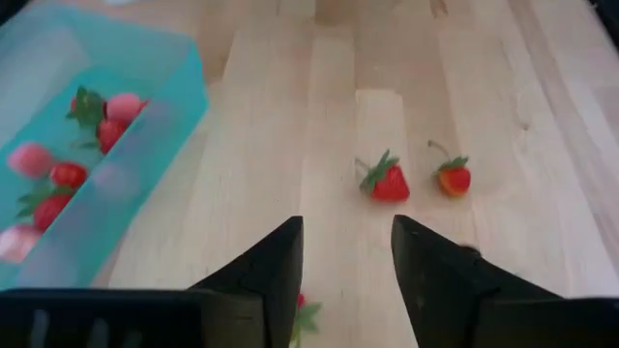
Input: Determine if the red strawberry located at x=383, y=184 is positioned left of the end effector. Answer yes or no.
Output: No.
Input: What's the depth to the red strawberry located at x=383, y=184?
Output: 24.6 cm.
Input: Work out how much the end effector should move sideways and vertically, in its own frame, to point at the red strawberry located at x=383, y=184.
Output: 4.5 cm right, then 3.4 cm down.
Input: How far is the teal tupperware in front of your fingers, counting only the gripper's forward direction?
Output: 26.6 cm.
